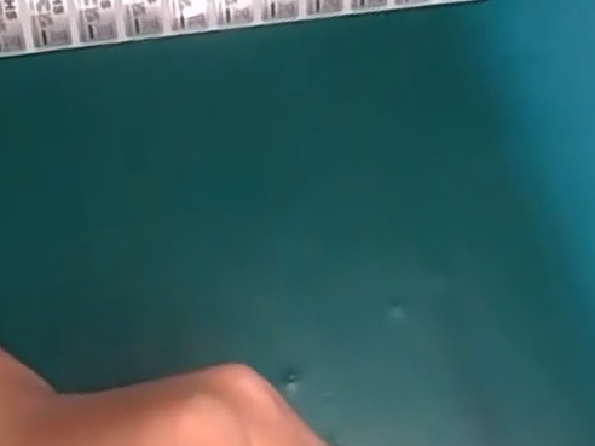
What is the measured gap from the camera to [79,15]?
34.3 cm

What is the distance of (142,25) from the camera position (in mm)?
352

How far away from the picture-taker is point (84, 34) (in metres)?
0.347

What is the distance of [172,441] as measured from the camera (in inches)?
7.00

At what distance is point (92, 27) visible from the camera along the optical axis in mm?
347

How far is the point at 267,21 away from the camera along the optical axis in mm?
366

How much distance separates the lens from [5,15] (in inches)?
13.26
